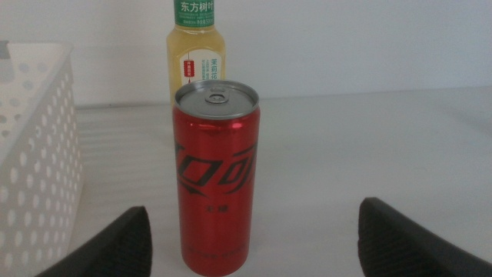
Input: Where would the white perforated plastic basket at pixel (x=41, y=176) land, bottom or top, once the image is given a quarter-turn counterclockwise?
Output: bottom
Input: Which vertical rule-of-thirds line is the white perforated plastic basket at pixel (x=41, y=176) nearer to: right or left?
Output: left
